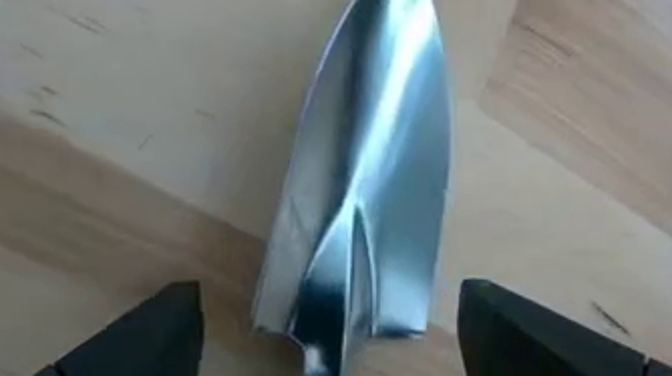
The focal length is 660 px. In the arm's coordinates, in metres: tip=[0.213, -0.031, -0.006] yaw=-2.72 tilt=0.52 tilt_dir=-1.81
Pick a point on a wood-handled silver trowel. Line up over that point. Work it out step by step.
Wood-handled silver trowel: pixel (359, 208)
Spot straight below the gripper: (343, 315)
Gap right in the image ≈ 0.002 m
Gap up in the image ≈ 0.018 m
Image right, in the arm's axes = (cos(yaw), sin(yaw)) = (cos(-2.72), sin(-2.72)) = (-0.912, -0.409)
Image up, in the arm's axes = (-sin(yaw), cos(yaw)) = (0.409, -0.912)
Move = gap right × image right + gap up × image up = 0.002 × (-0.912, -0.409) + 0.018 × (0.409, -0.912) = (0.006, -0.017) m
New position = tip + move = (0.213, -0.031) + (0.006, -0.017) = (0.219, -0.048) m
Distance to move = √(0.006² + (-0.017)²) = 0.018 m
Lined up to begin with (within 0.02 m)? 0.018 < 0.02, so yes
